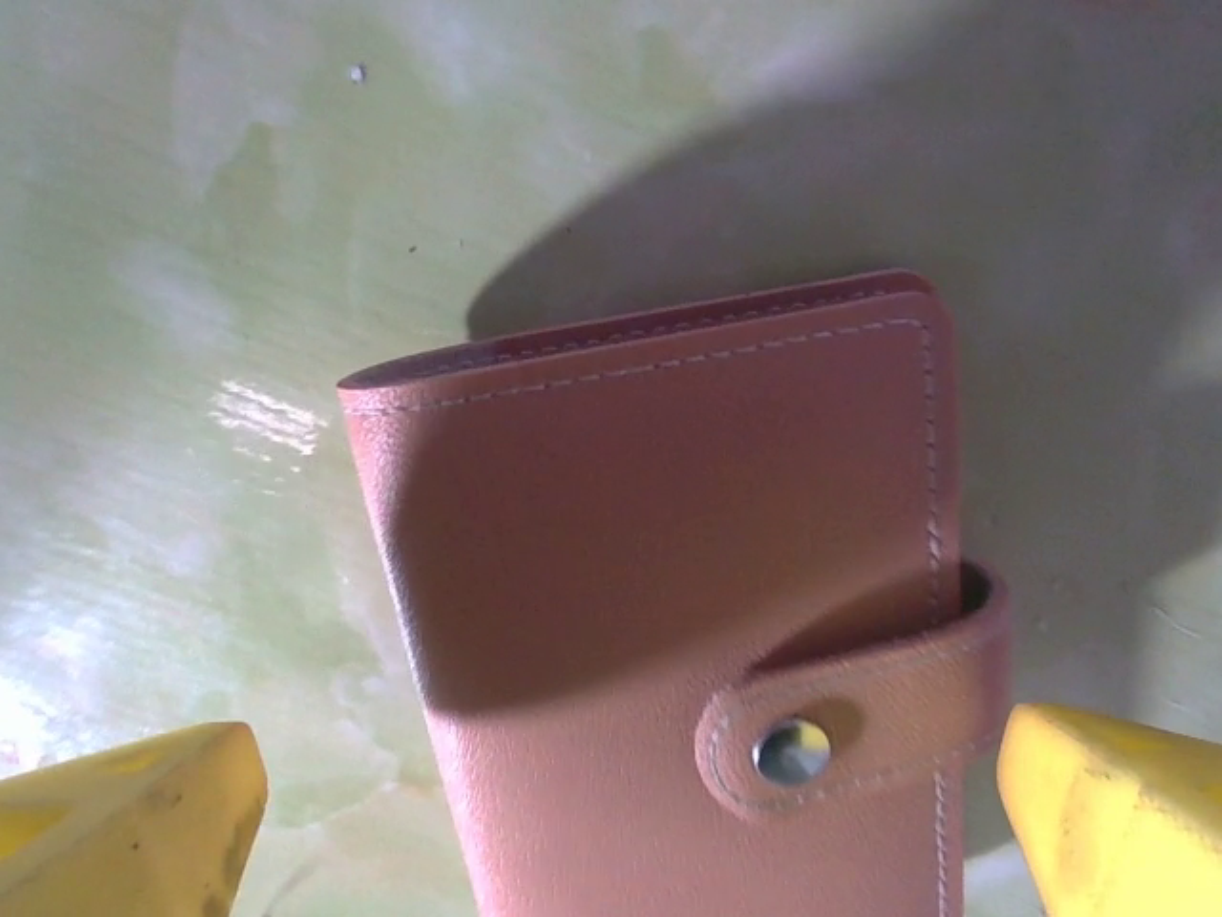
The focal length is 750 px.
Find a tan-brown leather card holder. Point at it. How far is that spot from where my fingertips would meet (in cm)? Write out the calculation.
Where the fingertips would meet: at (630, 751), depth ≈ 9.3 cm
Tan-brown leather card holder: at (711, 648), depth ≈ 9.4 cm
Ahead = object depth - fingertip depth = 9.4 - 9.3 = 0.1 cm
Right of the fingertips ≈ 1.0 cm
Down from the fingertips ≈ -1.3 cm
Straight-line distance = sqrt(ahead^2 + right^2 + down^2) = sqrt(0.1^2 + 1.0^2 + (-1.3)^2) = 1.6 cm
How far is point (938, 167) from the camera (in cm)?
9.6
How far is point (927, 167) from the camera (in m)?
0.096
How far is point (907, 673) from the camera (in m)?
0.095
